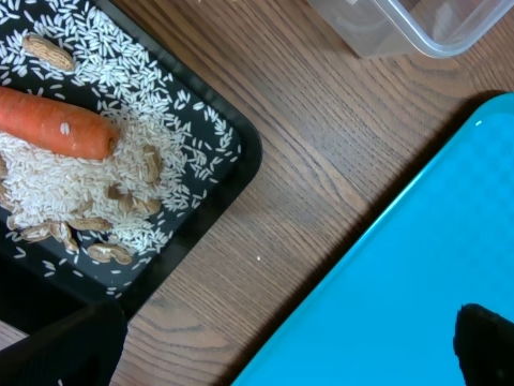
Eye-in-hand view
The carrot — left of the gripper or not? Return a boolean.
true
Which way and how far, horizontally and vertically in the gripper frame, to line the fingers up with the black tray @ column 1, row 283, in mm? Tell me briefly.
The gripper should go 187 mm left and 77 mm down.
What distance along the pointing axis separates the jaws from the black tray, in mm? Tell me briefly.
Something like 103 mm.
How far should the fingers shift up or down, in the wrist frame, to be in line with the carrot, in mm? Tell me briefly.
26 mm up.
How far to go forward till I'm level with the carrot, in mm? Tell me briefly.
124 mm ahead.
